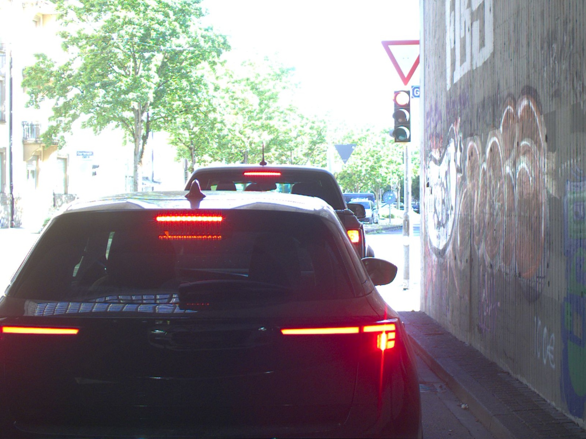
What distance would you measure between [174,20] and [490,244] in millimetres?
44235

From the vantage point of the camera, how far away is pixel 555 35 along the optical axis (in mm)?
8621

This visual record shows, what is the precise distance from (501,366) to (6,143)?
5095cm

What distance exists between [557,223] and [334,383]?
4.62 meters

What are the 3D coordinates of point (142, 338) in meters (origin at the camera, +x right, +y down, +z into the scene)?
(-0.51, 0.40, 4.27)

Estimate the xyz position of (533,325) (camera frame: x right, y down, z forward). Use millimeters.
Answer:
(1811, 796, 9457)

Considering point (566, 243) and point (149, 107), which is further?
point (149, 107)

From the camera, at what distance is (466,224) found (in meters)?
12.7

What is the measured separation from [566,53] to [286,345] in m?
4.52

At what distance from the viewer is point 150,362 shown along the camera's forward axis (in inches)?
171

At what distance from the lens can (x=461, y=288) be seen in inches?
519

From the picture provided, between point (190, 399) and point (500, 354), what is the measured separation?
22.7ft

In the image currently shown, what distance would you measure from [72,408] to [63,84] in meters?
52.8

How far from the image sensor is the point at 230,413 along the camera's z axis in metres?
4.29

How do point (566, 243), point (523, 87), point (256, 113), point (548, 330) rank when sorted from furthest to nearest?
point (256, 113), point (523, 87), point (548, 330), point (566, 243)

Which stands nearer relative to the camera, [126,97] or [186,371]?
[186,371]

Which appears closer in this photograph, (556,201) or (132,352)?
(132,352)

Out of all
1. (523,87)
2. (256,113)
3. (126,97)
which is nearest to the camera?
(523,87)

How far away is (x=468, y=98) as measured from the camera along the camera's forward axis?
1262cm

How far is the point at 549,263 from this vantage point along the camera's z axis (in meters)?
8.84

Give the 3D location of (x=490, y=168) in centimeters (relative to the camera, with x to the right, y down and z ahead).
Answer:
(179, -46, 1134)

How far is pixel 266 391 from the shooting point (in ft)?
14.2

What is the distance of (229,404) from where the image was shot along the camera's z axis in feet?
14.2
